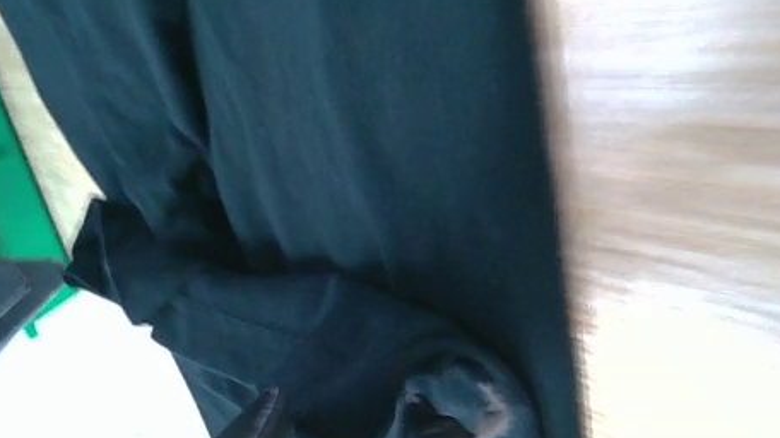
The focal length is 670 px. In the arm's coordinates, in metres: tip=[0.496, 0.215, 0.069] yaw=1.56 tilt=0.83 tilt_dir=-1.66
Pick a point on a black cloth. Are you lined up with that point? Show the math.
Black cloth: at (291, 91)
Where the gripper would land if it went straight down: (438, 327)
Error right in the picture ≈ -0.064 m
Error up in the picture ≈ 0.034 m
Picture right, in the arm's axes = (cos(yaw), sin(yaw)) = (cos(1.56), sin(1.56)) = (0.011, 1.000)
Picture up, in the arm's axes = (-sin(yaw), cos(yaw)) = (-1.000, 0.011)
Move = error right × picture right + error up × picture up = -0.064 × (0.011, 1.000) + 0.034 × (-1.000, 0.011) = (-0.035, -0.064) m
Goal = tip + move = (0.496, 0.215) + (-0.035, -0.064) = (0.461, 0.151) m
Length of the move = √((-0.035)² + (-0.064)²) = 0.073 m
Lined up (within 0.02 m)? 0.073 ≥ 0.02, so no
